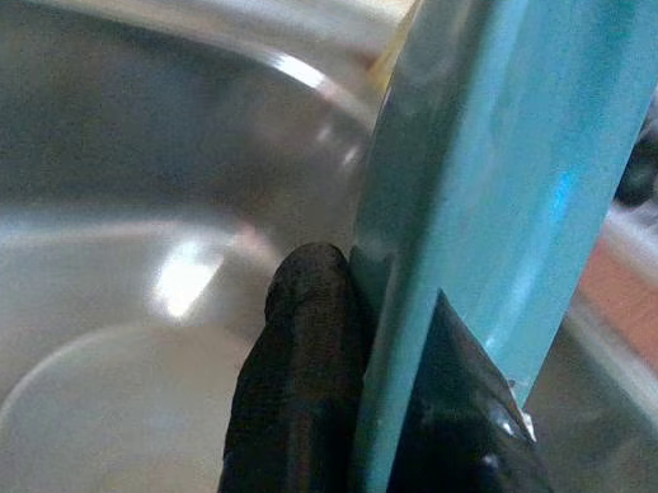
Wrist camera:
What's the front-to-back distance from the spot at 639,45 to the spot at 651,491, relative to the camera?
a: 1.4 in b: 2.8 in
=> b
How far does the camera sit from the spot at 633,482?
a: 9.9 in b: 19.9 in
=> a
Give me the direct distance from the spot at 621,333 to the spot at 295,1.
a: 12.0 in b: 8.2 in
=> a
What's the camera's distance to the spot at 621,333?
a: 3.4 in b: 6.1 in c: 10.8 in
=> c
Taking depth into account, what's the distance between the spot at 639,45 and the spot at 231,18?
a: 9.4 in b: 4.6 in c: 19.1 in
=> a
So how far is the spot at 605,108 from the spot at 651,491?
a: 4.9 in b: 7.1 in
=> b
Give me the depth of the spot at 231,18.
a: 24.8 in b: 12.8 in c: 48.2 in
=> b
Distance from camera: which is greater, the spot at 295,1 or the spot at 605,108?
a: the spot at 295,1 b: the spot at 605,108
=> a
